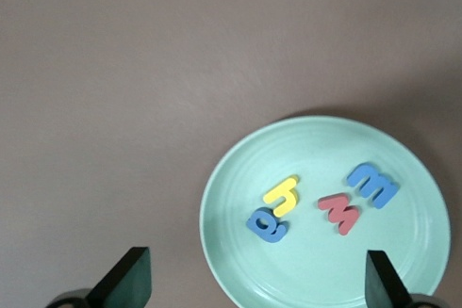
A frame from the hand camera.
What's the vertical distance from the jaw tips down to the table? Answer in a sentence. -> To bring its tips level with the table, the hand must descend 14.9 cm.
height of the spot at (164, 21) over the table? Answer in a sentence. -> Relative to the table, the height of the spot at (164, 21) is 0.0 cm.
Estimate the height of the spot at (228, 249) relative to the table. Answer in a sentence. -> The spot at (228, 249) is 1.5 cm above the table.
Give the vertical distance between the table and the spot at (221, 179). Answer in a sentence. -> Relative to the table, the height of the spot at (221, 179) is 1.9 cm.
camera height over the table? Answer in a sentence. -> The lens's height over the table is 29.2 cm.
